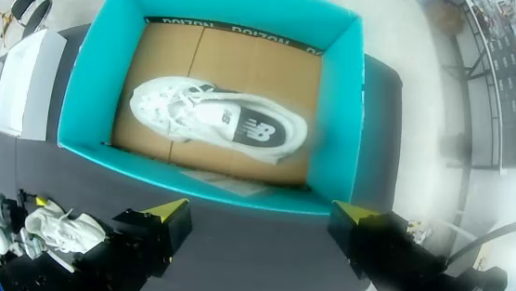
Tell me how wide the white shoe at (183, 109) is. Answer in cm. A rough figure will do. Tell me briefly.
The white shoe at (183, 109) has a width of 7 centimeters.
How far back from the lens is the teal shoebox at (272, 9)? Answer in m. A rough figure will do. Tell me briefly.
The depth of the teal shoebox at (272, 9) is 0.27 meters.
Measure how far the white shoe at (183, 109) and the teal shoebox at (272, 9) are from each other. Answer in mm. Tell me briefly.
The white shoe at (183, 109) and the teal shoebox at (272, 9) are 207 millimeters apart.
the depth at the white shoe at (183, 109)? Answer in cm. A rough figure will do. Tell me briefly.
The white shoe at (183, 109) has a depth from the camera of 26 centimeters.
